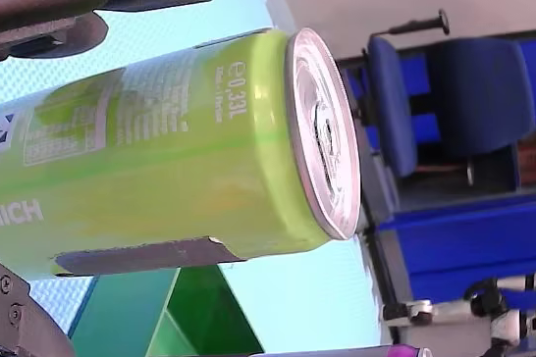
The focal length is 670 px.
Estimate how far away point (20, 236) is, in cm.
17.7
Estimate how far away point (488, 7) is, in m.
2.09
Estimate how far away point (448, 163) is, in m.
2.74
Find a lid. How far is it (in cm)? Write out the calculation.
Position in the image: (319, 114)
Edge pixels: (307, 28), (339, 238)
Apparent size = sqrt((339 - 307)**2 + (238 - 28)**2) = 212 px
True size ~ 5.2 cm
Depth = focal length * true size / apparent size = 670 * 5.2 / 212 = 16.4 cm
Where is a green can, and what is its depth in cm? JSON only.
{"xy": [210, 153], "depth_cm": 14.5}
